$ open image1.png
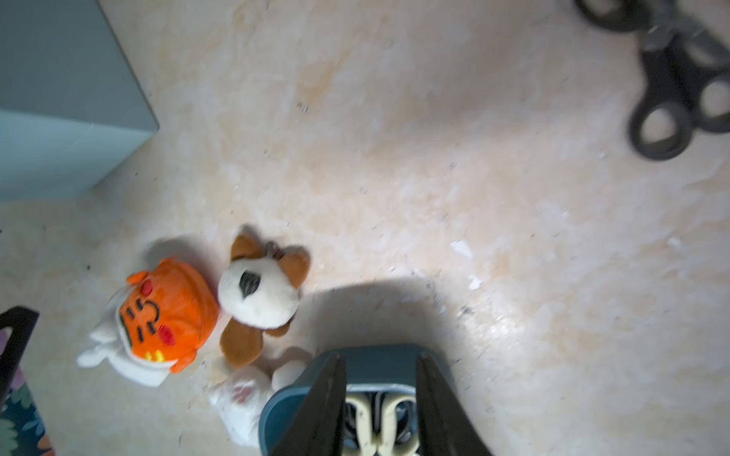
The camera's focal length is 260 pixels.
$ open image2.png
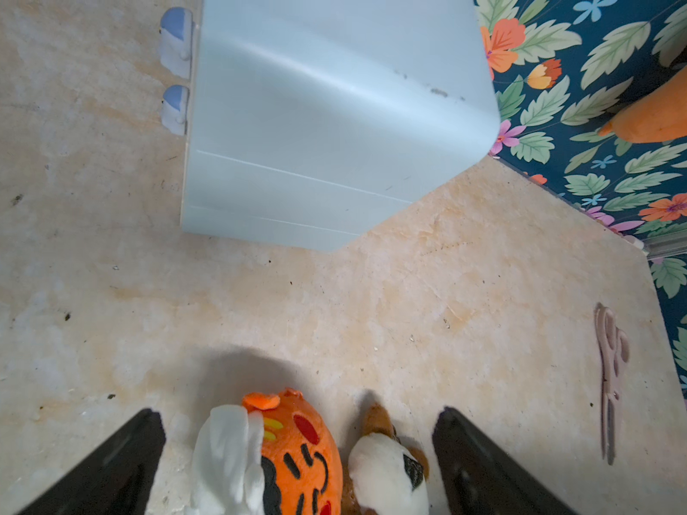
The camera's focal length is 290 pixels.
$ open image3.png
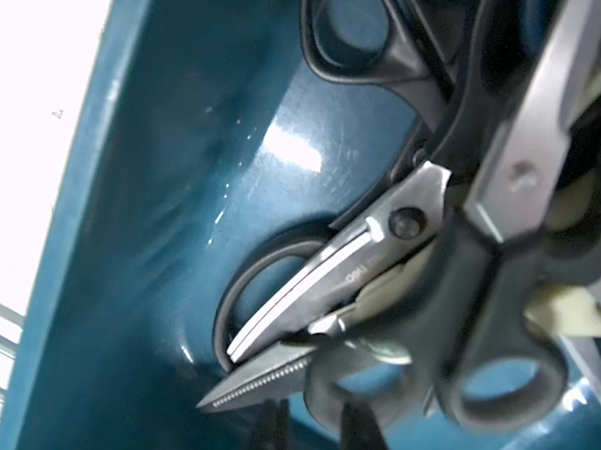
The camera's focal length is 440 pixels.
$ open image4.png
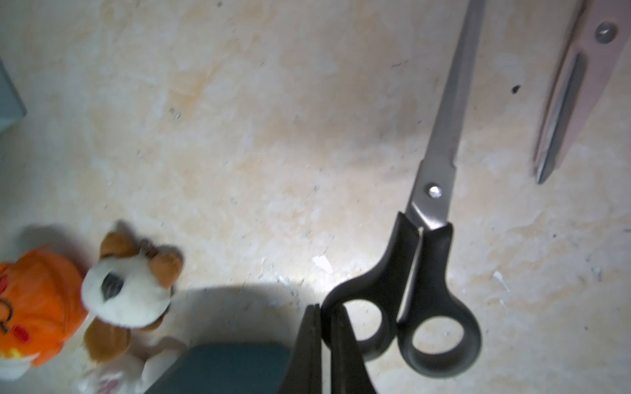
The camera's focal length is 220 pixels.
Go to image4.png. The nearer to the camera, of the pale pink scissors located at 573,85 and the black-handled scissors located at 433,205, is the black-handled scissors.
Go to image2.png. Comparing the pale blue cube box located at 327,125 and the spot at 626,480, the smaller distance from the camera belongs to the pale blue cube box located at 327,125.
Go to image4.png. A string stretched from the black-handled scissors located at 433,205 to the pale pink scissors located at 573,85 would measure 15 centimetres.
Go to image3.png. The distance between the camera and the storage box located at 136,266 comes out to 11 centimetres.
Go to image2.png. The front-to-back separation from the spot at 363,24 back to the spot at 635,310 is 48 centimetres.
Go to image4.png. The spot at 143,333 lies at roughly 24 centimetres from the camera.
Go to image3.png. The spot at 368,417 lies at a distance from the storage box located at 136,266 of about 6 centimetres.
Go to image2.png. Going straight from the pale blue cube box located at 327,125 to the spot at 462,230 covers 31 centimetres.
